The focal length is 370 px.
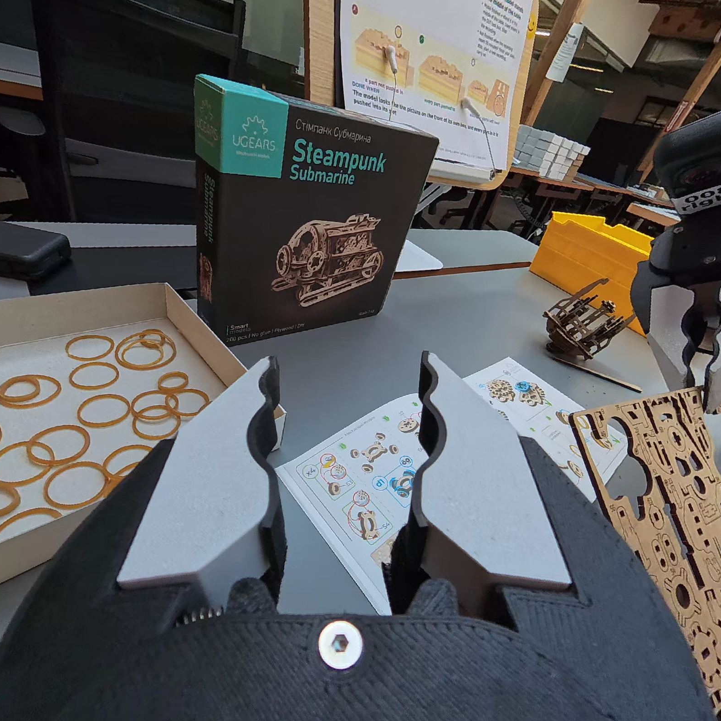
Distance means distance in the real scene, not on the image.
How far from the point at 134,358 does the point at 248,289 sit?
96mm

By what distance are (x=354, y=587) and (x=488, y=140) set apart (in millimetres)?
517

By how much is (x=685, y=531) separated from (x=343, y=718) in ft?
0.72

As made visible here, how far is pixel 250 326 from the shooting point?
0.31 meters

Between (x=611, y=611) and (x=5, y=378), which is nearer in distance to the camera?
(x=611, y=611)

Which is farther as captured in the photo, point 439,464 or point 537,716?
point 439,464

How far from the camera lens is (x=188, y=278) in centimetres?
37.6

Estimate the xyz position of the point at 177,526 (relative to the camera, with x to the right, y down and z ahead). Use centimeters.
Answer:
(-3.6, 3.2, 6.7)

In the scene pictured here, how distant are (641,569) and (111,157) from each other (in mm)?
1373

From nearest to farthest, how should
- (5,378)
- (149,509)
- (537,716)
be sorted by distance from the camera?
(537,716), (149,509), (5,378)

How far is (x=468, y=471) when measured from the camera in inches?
3.18

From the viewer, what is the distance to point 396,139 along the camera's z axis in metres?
0.29

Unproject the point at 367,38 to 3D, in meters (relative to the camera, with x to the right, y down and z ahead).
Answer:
(0.005, -0.295, 0.367)

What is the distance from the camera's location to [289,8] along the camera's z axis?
11.948 feet

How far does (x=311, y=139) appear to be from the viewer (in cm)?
24.7

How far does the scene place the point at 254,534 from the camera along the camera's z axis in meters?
0.07

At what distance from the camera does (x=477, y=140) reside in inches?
19.37

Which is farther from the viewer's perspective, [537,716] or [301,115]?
[301,115]

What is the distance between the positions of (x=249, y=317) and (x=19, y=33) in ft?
7.27

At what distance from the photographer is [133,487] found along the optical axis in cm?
7.5

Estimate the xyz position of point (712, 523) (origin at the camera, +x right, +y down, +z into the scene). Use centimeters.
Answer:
(18.6, 8.7, 19.3)

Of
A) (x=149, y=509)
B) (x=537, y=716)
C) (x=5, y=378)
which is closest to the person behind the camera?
(x=537, y=716)

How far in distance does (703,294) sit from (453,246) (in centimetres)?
47.3
